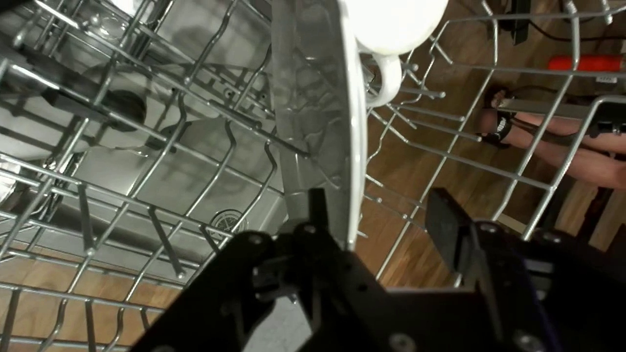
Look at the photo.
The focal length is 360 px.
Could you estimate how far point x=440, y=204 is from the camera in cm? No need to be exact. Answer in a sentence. The camera sees point x=440, y=204 at a depth of 16 centimetres.
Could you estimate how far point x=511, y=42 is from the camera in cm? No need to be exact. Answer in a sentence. The camera sees point x=511, y=42 at a depth of 137 centimetres.
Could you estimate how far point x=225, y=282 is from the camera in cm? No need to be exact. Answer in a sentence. The camera sees point x=225, y=282 at a depth of 10 centimetres.
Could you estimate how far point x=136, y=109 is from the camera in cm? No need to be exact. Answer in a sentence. The camera sees point x=136, y=109 at a depth of 24 centimetres.
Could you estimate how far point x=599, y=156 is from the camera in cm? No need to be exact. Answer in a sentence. The camera sees point x=599, y=156 at a depth of 131 centimetres.
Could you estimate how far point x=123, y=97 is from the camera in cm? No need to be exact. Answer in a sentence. The camera sees point x=123, y=97 at a depth of 24 centimetres.
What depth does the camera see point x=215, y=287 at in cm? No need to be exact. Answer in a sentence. From where the picture was taken, point x=215, y=287 is about 10 centimetres away.
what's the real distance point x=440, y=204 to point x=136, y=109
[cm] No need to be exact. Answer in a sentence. The Euclidean distance from point x=440, y=204 to point x=136, y=109 measures 20 centimetres.
